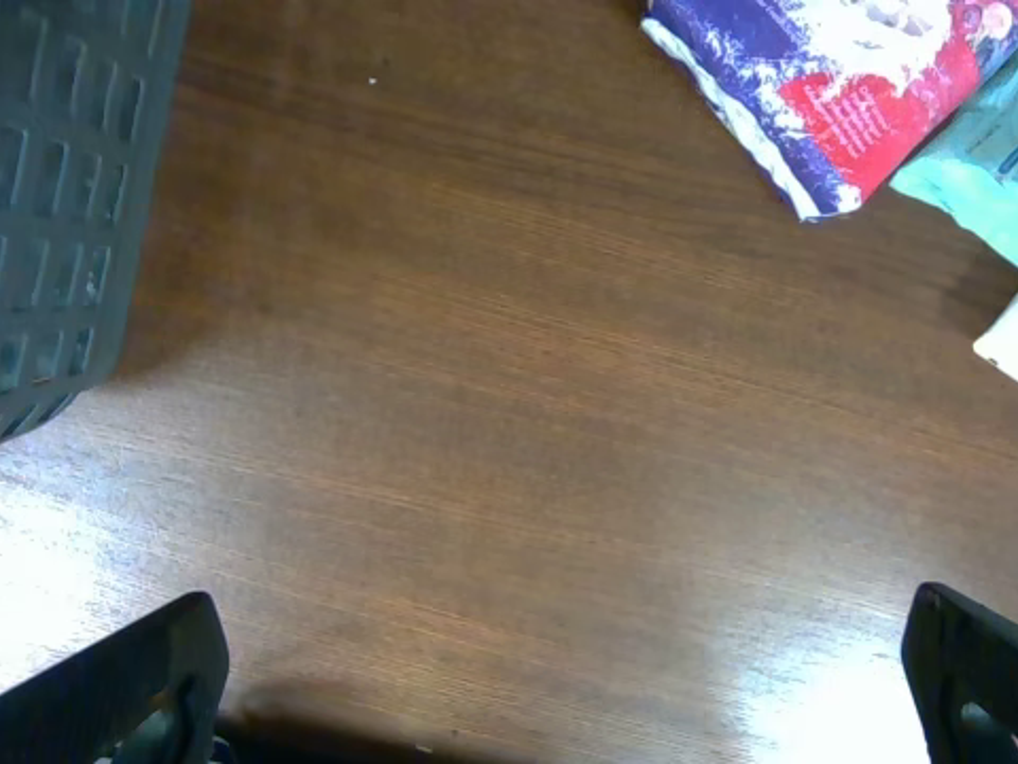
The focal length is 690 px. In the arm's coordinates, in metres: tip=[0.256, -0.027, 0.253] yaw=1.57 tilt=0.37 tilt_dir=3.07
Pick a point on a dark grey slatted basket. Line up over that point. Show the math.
Dark grey slatted basket: at (28, 77)
Where the gripper would land: (552, 406)
Error right in the image ≈ -0.177 m
Error up in the image ≈ 0.122 m
Image right, in the arm's axes = (cos(yaw), sin(yaw)) = (cos(1.57), sin(1.57)) = (0.001, 1.000)
Image up, in the arm's axes = (-sin(yaw), cos(yaw)) = (-1.000, 0.001)
Move = error right × image right + error up × image up = -0.177 × (0.001, 1.000) + 0.122 × (-1.000, 0.001) = (-0.122, -0.177) m
Goal = tip + move = (0.256, -0.027) + (-0.122, -0.177) = (0.134, -0.204) m
Distance to move = √((-0.122)² + (-0.177)²) = 0.215 m
Already lined up (within 0.02 m)? 0.215 ≥ 0.02, so no
